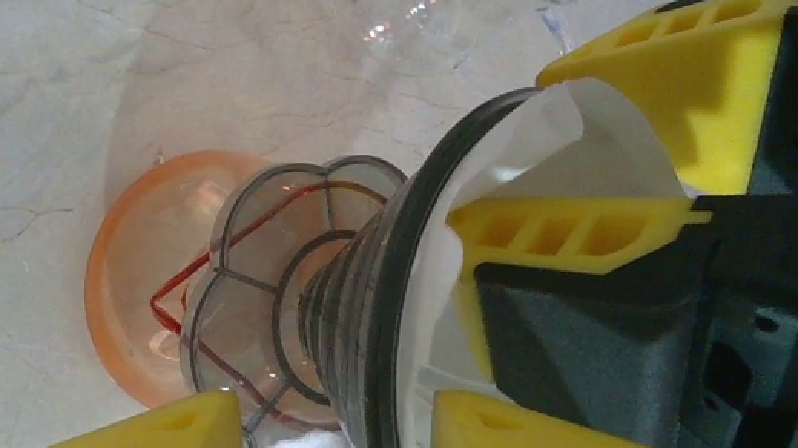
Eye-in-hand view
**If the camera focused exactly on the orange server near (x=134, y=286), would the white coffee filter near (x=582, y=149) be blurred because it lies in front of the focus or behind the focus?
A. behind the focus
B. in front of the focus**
B. in front of the focus

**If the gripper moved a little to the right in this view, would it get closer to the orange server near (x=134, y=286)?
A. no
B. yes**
A. no

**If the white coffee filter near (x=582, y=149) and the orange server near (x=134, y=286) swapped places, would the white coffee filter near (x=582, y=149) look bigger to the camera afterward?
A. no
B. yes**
A. no

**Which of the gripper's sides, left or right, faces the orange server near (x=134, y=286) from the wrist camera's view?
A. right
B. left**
B. left

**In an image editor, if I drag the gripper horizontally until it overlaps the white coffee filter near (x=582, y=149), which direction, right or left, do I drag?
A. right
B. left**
A. right

